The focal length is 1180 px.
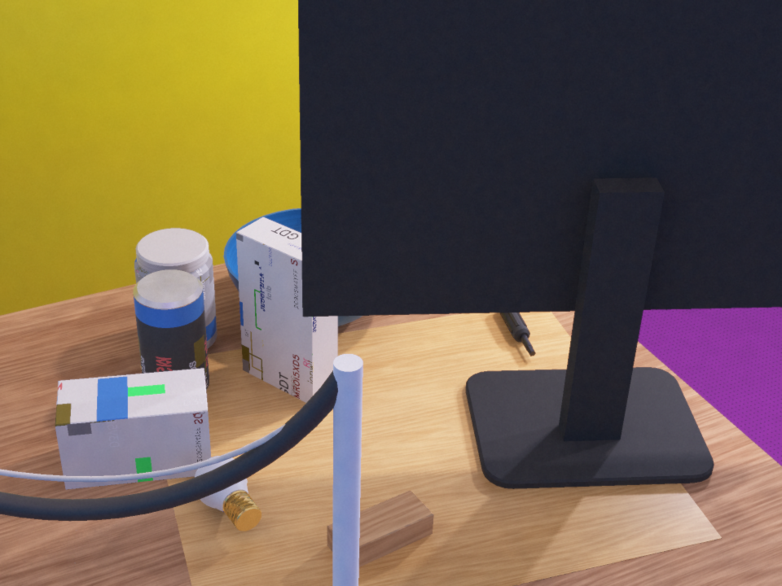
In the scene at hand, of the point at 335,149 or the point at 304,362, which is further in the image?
the point at 304,362

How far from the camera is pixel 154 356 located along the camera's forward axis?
3.734 feet

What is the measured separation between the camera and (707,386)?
2.726 metres

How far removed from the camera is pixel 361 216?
1.004 meters

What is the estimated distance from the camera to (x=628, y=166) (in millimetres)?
997

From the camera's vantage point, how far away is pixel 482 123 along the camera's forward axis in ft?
3.164

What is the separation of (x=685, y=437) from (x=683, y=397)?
63mm

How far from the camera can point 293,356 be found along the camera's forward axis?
1159 mm

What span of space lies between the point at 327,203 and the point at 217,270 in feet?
1.371

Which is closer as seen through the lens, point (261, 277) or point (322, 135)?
point (322, 135)

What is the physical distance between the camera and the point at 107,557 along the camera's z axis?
3.281 ft

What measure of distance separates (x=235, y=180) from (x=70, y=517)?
0.968 m

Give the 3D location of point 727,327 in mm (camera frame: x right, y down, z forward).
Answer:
(835, 86, 2927)

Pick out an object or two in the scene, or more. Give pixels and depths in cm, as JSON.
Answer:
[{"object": "can", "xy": [171, 322], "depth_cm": 111.4}, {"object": "box", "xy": [132, 425], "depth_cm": 104.0}]

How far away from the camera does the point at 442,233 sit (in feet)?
3.346

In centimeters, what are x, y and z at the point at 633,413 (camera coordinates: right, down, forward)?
(24.0, 11.9, 116.7)

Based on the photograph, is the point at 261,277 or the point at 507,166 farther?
the point at 261,277

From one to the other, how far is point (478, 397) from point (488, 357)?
3.27 inches
